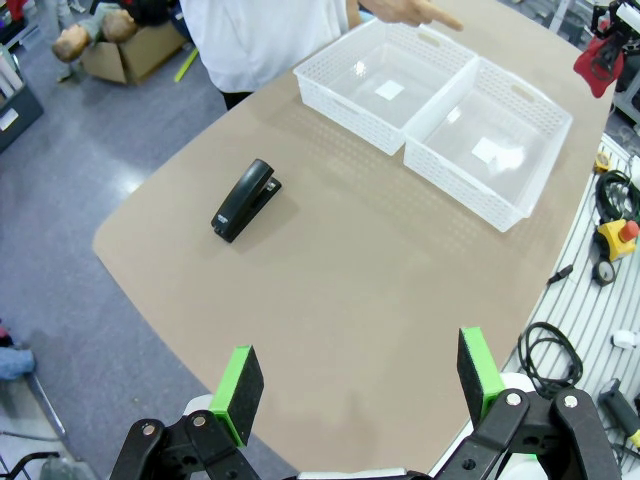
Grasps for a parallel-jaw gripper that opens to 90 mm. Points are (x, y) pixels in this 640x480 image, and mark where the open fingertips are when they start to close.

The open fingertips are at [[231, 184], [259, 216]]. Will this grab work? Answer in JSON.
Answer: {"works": true}

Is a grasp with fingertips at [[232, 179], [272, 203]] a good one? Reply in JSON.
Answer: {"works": true}

